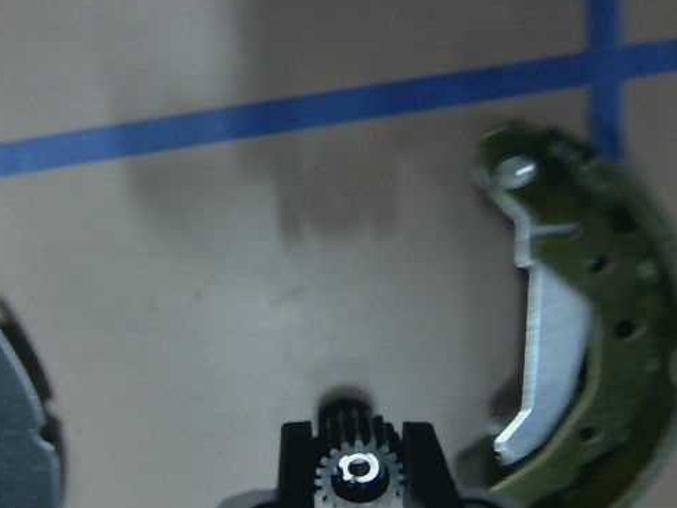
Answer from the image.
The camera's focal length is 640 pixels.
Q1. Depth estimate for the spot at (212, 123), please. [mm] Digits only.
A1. 182

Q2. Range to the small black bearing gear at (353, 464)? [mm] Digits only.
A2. 146

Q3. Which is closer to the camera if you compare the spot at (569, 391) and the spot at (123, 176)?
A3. spot at (123, 176)

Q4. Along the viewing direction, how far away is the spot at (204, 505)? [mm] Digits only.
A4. 242

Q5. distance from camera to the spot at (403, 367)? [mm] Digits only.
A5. 223

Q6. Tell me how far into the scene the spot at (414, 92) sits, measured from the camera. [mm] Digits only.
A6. 184

